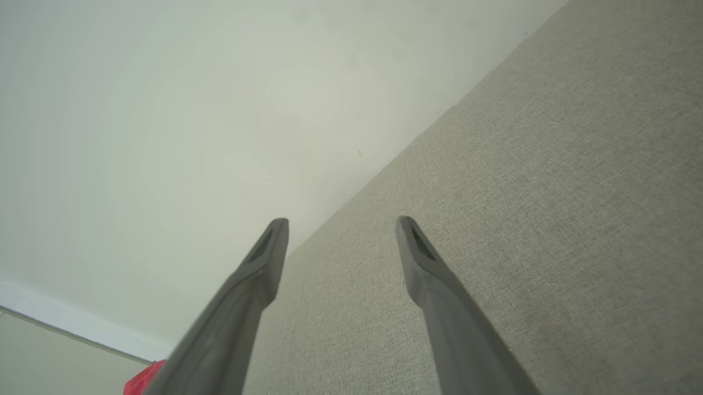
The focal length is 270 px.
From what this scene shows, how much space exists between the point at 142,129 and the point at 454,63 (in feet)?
2.147

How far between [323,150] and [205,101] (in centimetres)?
25.5

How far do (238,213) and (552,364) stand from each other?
693 mm

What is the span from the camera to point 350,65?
49.4 cm

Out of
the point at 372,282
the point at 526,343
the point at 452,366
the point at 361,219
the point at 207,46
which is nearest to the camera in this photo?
the point at 452,366

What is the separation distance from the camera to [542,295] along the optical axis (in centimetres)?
16.4

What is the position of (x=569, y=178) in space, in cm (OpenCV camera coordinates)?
(15.5, -2.9, 18.9)

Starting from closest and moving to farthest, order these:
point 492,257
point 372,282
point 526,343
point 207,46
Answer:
1. point 526,343
2. point 492,257
3. point 372,282
4. point 207,46

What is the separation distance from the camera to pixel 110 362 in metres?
0.942

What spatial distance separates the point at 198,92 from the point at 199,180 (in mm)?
207

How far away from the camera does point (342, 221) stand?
1.455 feet

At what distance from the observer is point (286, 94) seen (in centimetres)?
52.5

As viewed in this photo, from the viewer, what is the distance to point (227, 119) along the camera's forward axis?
0.558 meters

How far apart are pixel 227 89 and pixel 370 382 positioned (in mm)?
556

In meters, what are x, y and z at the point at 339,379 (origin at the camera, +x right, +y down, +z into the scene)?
(-0.012, 0.150, 0.249)

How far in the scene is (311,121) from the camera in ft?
1.823

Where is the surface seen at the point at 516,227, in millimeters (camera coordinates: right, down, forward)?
(121, 7, 198)

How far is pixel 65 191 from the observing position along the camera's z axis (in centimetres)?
66.4

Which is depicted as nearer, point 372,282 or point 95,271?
point 372,282

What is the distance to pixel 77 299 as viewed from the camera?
92.6cm

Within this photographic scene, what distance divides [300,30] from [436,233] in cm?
43.4

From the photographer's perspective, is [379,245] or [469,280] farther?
[379,245]
